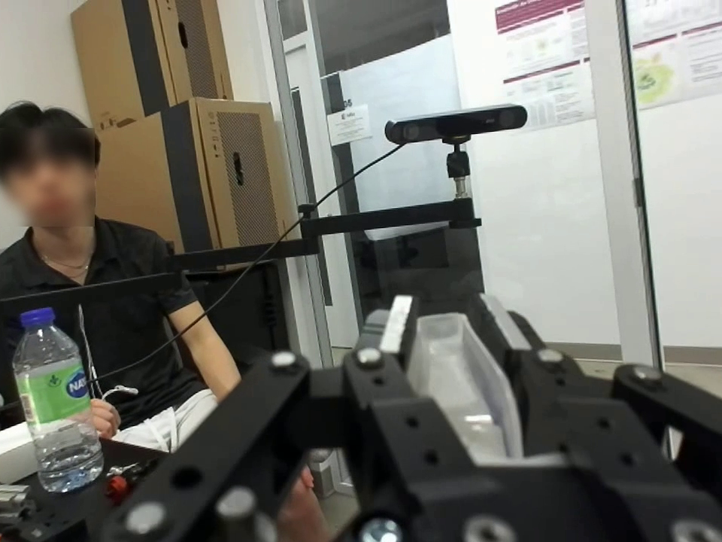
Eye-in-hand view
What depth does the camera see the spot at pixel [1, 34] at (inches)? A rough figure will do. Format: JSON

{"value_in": 109}

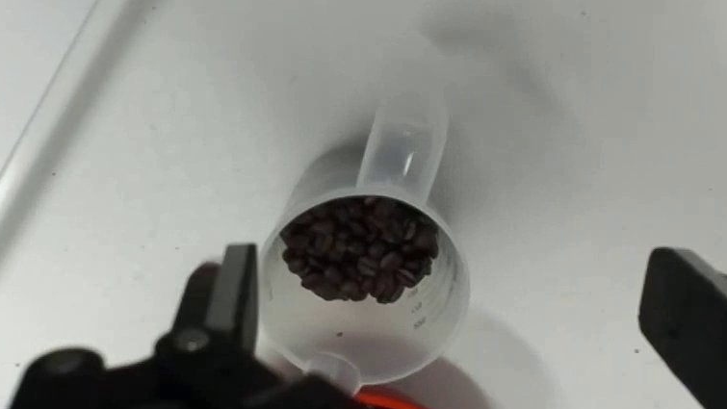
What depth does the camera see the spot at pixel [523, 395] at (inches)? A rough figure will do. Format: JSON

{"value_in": 16}

